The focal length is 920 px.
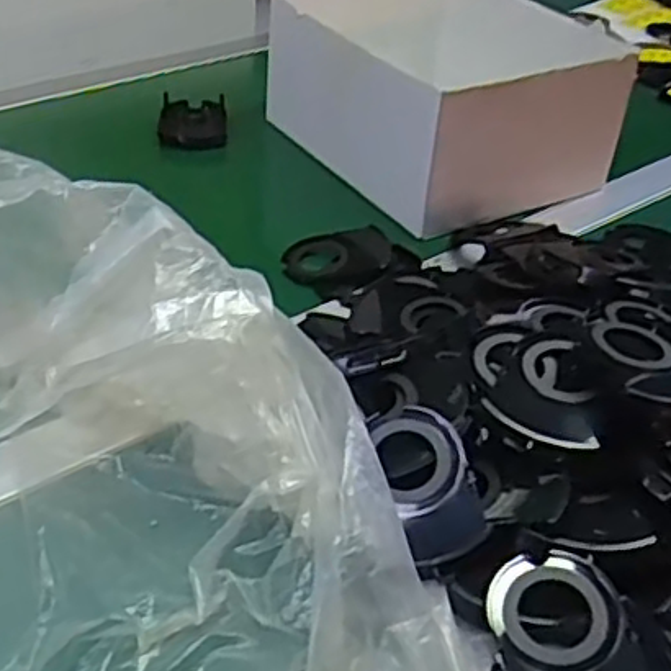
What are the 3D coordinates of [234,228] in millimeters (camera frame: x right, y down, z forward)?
(-87, -92, 783)

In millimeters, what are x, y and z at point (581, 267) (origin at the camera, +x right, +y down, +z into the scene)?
(148, -41, 563)

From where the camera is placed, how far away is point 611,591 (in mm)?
394

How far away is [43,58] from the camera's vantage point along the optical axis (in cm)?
118.8

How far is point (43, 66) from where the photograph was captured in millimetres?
1193

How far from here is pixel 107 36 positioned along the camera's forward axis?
1221mm

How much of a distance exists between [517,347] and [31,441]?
25.8cm

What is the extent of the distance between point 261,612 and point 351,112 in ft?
1.396

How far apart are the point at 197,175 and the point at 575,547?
0.499 metres

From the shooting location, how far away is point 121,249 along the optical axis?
1.411 feet

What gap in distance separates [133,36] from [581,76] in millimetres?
760

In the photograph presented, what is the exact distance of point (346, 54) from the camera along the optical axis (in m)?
0.688

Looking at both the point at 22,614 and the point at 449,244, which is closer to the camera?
the point at 22,614

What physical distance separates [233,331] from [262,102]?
0.445 m

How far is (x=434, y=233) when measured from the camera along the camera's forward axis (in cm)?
68.7

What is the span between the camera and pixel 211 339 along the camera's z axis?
40.9 centimetres

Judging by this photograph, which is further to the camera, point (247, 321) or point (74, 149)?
point (74, 149)

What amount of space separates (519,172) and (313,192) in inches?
6.87

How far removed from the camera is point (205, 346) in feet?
1.345

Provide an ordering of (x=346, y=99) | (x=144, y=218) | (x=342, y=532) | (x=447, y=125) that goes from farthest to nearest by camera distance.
1. (x=346, y=99)
2. (x=447, y=125)
3. (x=144, y=218)
4. (x=342, y=532)

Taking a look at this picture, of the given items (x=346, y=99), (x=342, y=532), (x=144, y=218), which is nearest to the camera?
(x=342, y=532)

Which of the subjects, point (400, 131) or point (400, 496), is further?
point (400, 131)

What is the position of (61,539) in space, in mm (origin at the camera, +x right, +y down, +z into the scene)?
(-127, 95, 422)
